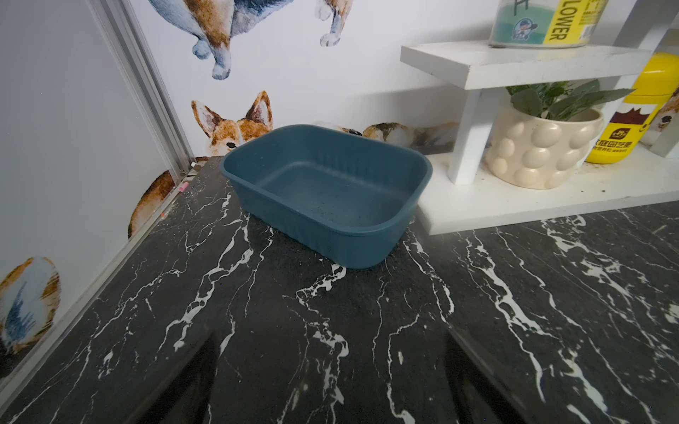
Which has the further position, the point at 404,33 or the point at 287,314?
the point at 404,33

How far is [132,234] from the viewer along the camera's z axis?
35.2 centimetres

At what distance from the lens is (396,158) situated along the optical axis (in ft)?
1.029

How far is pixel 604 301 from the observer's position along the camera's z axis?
0.205m

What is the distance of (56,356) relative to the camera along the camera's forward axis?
0.198 meters

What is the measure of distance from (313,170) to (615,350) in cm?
36.7

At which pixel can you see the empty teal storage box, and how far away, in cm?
(331,242), 22.8 cm

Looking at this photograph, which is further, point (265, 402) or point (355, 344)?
point (355, 344)

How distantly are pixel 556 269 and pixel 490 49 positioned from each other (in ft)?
0.699

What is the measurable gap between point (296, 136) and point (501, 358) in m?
0.351

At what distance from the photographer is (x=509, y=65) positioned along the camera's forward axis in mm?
182

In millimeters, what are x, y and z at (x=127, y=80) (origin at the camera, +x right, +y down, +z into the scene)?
(-306, -175, 355)

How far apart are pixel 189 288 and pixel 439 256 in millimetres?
259

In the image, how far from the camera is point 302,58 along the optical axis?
38.4 cm

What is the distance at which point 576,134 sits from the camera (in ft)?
0.843

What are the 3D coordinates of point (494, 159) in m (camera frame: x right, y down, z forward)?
(0.222, -0.060, 0.326)

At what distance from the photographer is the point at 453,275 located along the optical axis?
0.764ft

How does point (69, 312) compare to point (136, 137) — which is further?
point (136, 137)
